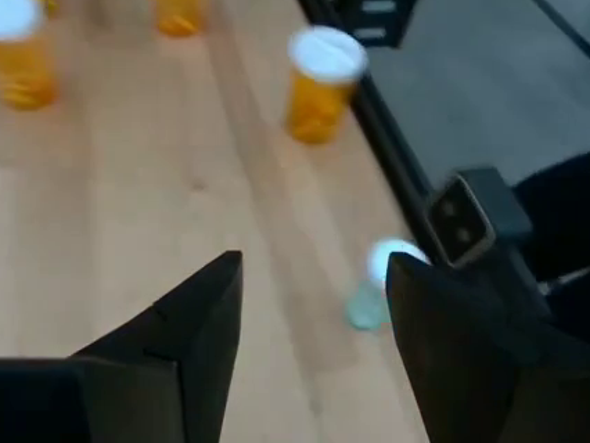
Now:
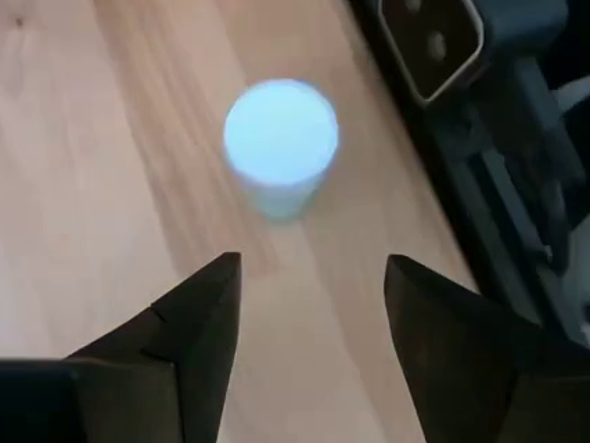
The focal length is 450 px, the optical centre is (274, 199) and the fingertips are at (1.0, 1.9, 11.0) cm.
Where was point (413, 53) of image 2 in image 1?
[447, 238]
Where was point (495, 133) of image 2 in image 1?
[496, 287]
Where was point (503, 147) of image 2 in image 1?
[502, 296]
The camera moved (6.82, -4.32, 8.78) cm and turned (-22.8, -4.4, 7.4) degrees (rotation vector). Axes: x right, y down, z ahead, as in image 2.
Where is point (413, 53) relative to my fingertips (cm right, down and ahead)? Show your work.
In image 1: (447, 238)
Lens distortion: small
With the camera's turn undone = (447, 238) rotated by (22.8, 4.4, -7.4) degrees = (491, 25)
Disparity in x = 491 − 413 = 78 px
Pixels from centre = 491 − 274 = 217 px
Depth = (focal length × move right − pixels from centre × move ahead) / disparity = (450 × 6.82 − 217 × 8.78) / 78 = (3069 − 1905.26) / 78 = 1163.74 / 78 = 14.9 cm
Right of the camera = (x − centre x) × depth / focal length = (413 − 274) × 14.9 / 450 = 4.6 cm
Down from the camera = (y − centre y) × depth / focal length = (53 − 199) × 14.9 / 450 = -4.8 cm
Offset = (right, down, depth) − fingertips = (4.6, -4.8, 14.9) − (1.0, 1.9, 11.0) = (3.6, -6.7, 3.9) cm
If I closed now, would that point be between the fingertips? no
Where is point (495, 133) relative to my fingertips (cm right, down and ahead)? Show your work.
In image 1: (496, 287)
Lens distortion: small
With the camera's turn undone = (496, 287) rotated by (22.8, 4.4, -7.4) degrees = (543, 72)
Disparity in y = 72 − 133 = -61 px
Pixels from centre = 72 − 199 = -127 px
Depth = (focal length × move down − pixels from centre × move ahead) / disparity = (450 × (-4.32) − (-127) × 8.78) / (-61) = (-1944 − (-1115.06)) / (-61) = -828.94 / (-61) = 13.6 cm
Right of the camera = (x − centre x) × depth / focal length = (495 − 274) × 13.6 / 450 = 6.7 cm
Down from the camera = (y − centre y) × depth / focal length = (133 − 199) × 13.6 / 450 = -2.0 cm
Offset = (right, down, depth) − fingertips = (6.7, -2.0, 13.6) − (1.0, 1.9, 11.0) = (5.7, -3.9, 2.6) cm
If I closed now, would that point be between the fingertips? no
